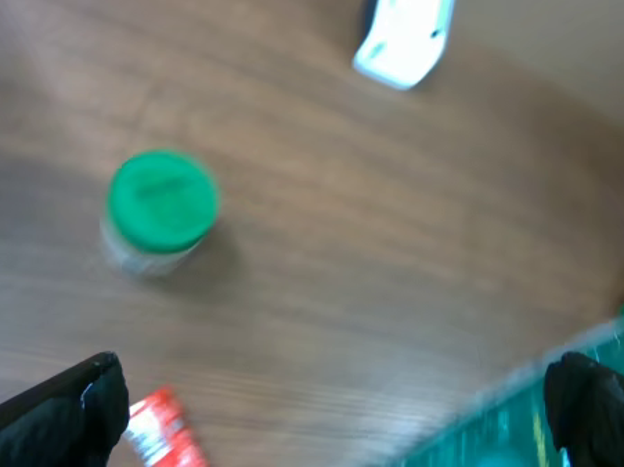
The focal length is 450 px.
The lateral and vertical move bringing the gripper in line with the red sachet is 13 cm to the left and 19 cm down.
Ignoring sideways offset, the red sachet is ahead of the fingertips along the approach axis by 14 cm.
In the pointing direction, the distance still to close between the jaws and the jar is 19 cm.
